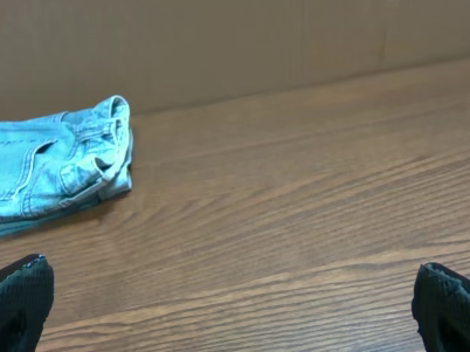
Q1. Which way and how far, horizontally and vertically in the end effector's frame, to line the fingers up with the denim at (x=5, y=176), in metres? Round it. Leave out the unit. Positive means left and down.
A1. 0.26, 0.15

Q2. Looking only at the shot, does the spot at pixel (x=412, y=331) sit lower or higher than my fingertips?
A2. lower

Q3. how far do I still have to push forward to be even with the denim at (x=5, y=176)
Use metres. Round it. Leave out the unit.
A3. 0.29

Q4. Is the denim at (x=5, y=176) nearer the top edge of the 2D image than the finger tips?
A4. yes

